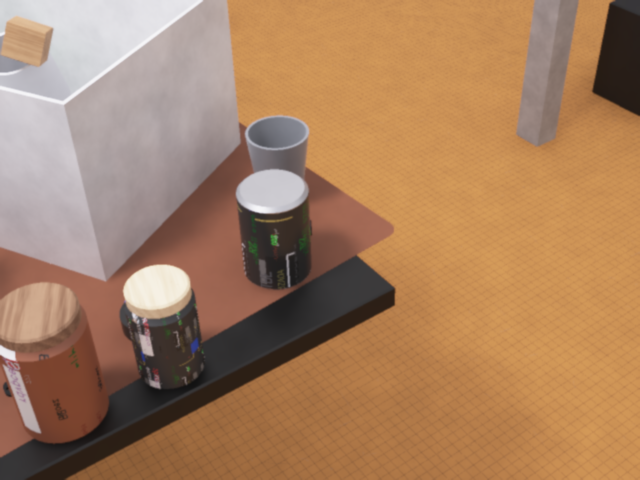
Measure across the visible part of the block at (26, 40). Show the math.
Physical span ≈ 4.7 cm
Opposite edges: (20, 61), (33, 21)
Span in pixels = sqrt((33 - 20)^2 + (61 - 21)^2) = 42 px
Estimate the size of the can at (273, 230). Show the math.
Physical span ≈ 12.5 cm
Opposite edges: (271, 170), (276, 289)
Span in pixels = sqrt((276 - 271)^2 + (289 - 170)^2) = 119 px
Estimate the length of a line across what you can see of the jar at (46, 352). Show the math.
Physical span ≈ 14.3 cm
Opposite edges: (28, 285), (70, 440)
Span in pixels = sqrt((70 - 28)^2 + (440 - 285)^2) = 161 px
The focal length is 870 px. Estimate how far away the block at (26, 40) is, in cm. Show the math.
Distance = focal length * physical span / span in pixels = 870 * 4.7 / 42 = 97.4 cm
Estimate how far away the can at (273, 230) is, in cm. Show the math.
Distance = focal length * physical span / span in pixels = 870 * 12.5 / 119 = 91.4 cm
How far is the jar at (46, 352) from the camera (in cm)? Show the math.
Distance = focal length * physical span / span in pixels = 870 * 14.3 / 161 = 77.3 cm
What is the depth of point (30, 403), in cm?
73.9
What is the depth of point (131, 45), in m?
1.132
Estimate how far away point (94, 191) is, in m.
0.886
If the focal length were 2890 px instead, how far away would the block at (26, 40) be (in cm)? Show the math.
Distance = focal length * physical span / span in pixels = 2890 * 4.7 / 42 = 323.4 cm
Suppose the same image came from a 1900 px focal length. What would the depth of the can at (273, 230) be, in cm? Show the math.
Distance = focal length * physical span / span in pixels = 1900 * 12.5 / 119 = 199.6 cm
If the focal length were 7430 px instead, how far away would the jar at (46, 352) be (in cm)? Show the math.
Distance = focal length * physical span / span in pixels = 7430 * 14.3 / 161 = 659.9 cm
